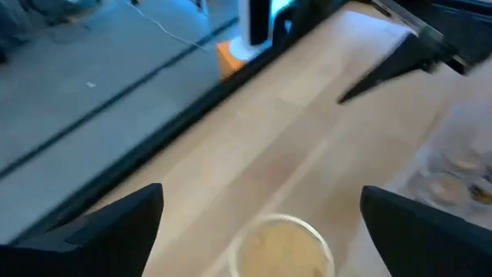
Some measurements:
Sideways move to line up with the tan-topped jar near (x=282, y=255), please. I need it in cm.
Answer:
Right by 2.1 centimeters.
Please report the up or down distance, in the wrist camera image, between the gripper's pointing line and the tan-topped jar near (x=282, y=255). I need it in cm.
Answer:
Down by 5.9 centimeters.
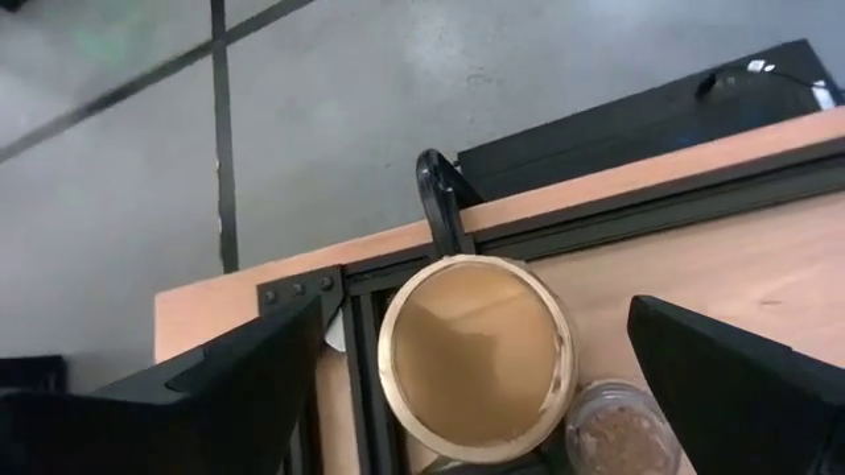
Sideways move to line up with the squat round jar near (x=623, y=426), please. I need it in cm.
Answer:
Right by 6.2 centimeters.
Please report the up or down distance, in the wrist camera image, between the gripper's pointing line and the tan-topped jar near (x=477, y=356). I need it in cm.
Answer:
Down by 2.2 centimeters.
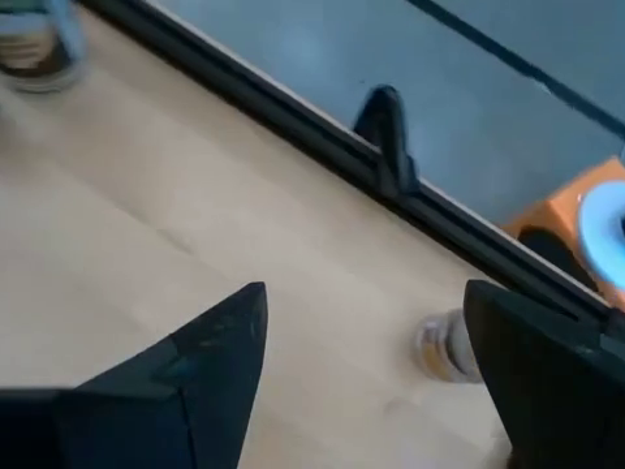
Sideways move to line up with the small jar, please. I need it in cm.
Answer:
Right by 5.9 centimeters.
Please report the up or down distance, in the wrist camera image, between the gripper's pointing line and the small jar. I need it in cm.
Answer:
Down by 8.6 centimeters.
